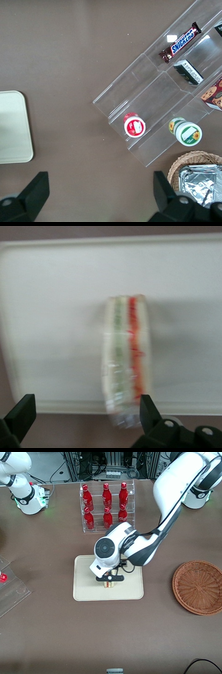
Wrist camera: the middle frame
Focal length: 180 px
What's the spatial distance between the point at (189, 390) and the point at (24, 441)? Use millimeters. Return JSON.
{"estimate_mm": 324}

So how far away from us is the point at (215, 346) in this picture? Use millimeters. Return JSON.
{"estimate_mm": 267}

Estimate the distance between the camera and the tray @ (45, 318). Use millimeters. Return JSON.
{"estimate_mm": 257}

Q: distance between the point at (198, 294) and the tray @ (45, 318)? Use millimeters. Return JSON.
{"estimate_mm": 213}

Can you see whether the point at (137, 303) or the point at (146, 441) is farther from the camera? Return JSON.
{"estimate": "point at (137, 303)"}

How far is it from the point at (167, 387) over to the point at (137, 303)? Use millimeters. Return JSON.
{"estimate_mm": 151}

depth check: the point at (189, 390) beyond the point at (24, 441)? Return JSON.
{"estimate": false}

